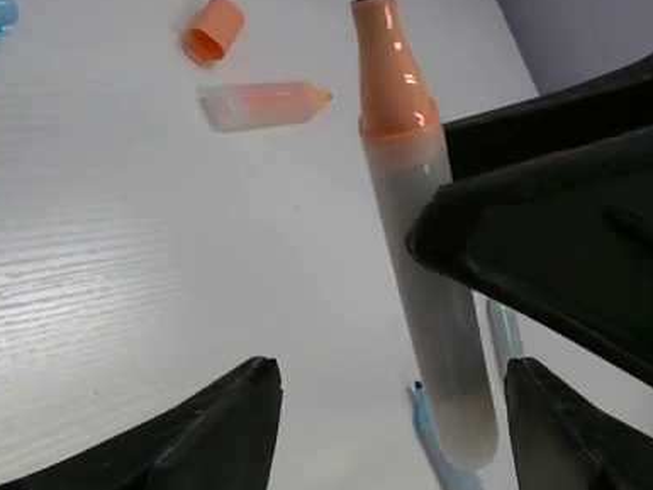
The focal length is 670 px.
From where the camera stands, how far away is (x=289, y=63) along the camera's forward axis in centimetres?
46.3

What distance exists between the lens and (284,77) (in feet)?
1.489

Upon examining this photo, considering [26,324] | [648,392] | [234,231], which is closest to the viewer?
[26,324]

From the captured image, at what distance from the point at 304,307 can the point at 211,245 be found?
0.064m

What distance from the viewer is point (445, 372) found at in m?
0.130

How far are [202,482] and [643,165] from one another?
88 mm

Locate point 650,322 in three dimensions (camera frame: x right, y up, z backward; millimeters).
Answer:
(61, -15, -118)

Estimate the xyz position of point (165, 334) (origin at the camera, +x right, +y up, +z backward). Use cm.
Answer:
(-7.5, -4.3, -32.1)

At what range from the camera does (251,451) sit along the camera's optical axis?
0.127 metres

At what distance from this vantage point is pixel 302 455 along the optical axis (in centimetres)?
34.2

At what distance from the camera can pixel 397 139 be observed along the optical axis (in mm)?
112

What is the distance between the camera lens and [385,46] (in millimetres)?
112

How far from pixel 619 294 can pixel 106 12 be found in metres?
0.338

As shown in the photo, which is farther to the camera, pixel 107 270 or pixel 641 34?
pixel 641 34

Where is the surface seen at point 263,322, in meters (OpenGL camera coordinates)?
(-0.033, -0.042, -0.360)

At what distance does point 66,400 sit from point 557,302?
227mm

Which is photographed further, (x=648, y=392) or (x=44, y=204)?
(x=648, y=392)

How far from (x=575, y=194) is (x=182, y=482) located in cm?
7.7

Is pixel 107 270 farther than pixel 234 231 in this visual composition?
No

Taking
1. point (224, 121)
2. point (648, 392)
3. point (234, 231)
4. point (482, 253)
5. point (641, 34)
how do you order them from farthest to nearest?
point (641, 34) → point (648, 392) → point (224, 121) → point (234, 231) → point (482, 253)

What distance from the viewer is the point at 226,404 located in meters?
0.113

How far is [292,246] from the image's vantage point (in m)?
0.397

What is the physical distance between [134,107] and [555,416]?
31.4 centimetres
